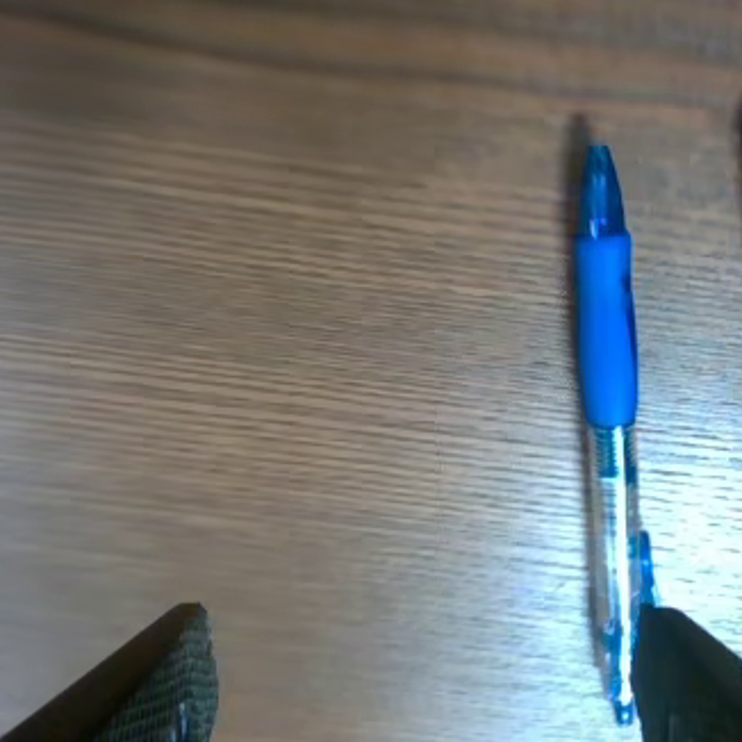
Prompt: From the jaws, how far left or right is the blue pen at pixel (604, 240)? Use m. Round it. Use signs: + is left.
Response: -0.03

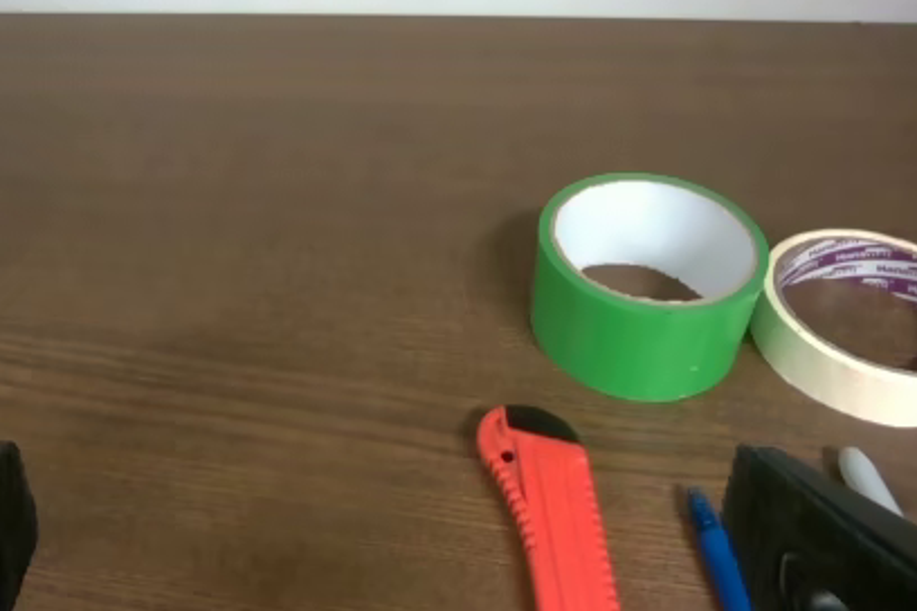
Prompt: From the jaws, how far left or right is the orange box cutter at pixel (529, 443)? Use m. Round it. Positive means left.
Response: -0.05

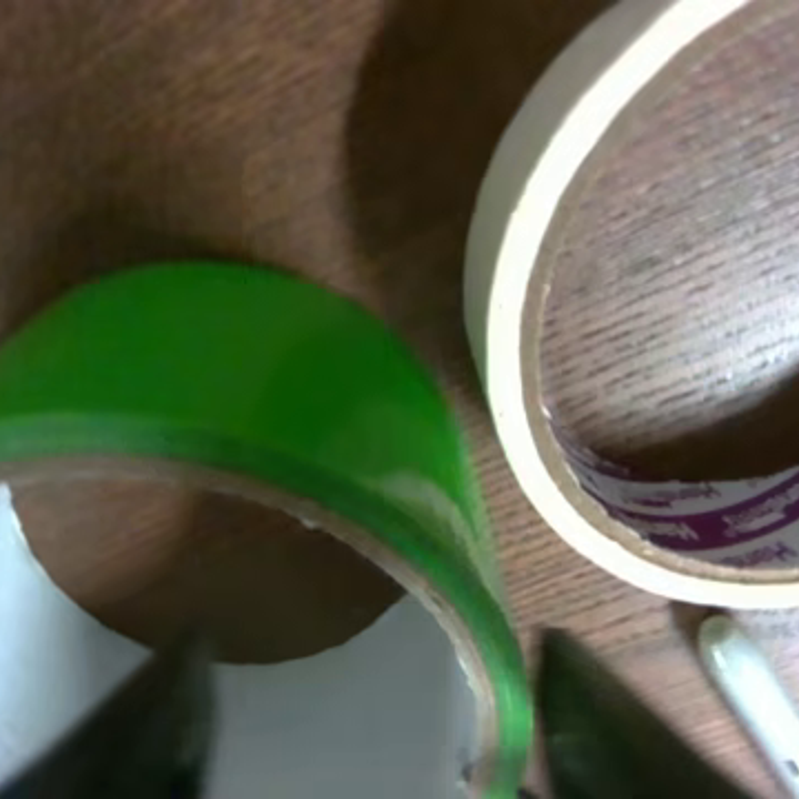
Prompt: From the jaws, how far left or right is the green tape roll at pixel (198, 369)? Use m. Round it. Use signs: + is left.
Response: +0.02

